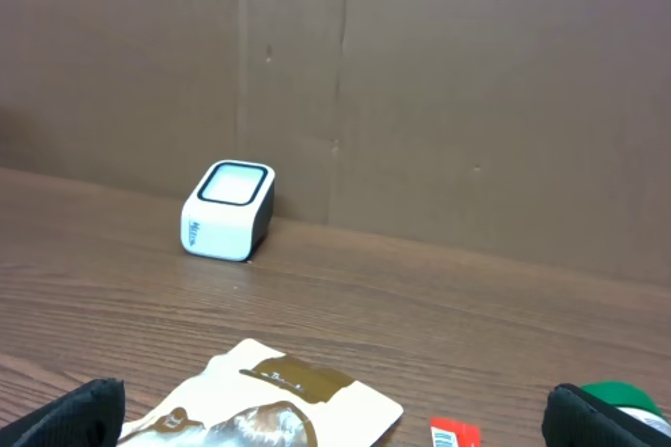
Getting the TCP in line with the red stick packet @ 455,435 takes 7.5 cm right and 15.6 cm down.
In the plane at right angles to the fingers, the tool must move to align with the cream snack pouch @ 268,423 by 4.4 cm left and 15.3 cm down.
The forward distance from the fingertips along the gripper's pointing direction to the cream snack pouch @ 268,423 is 13.7 cm.
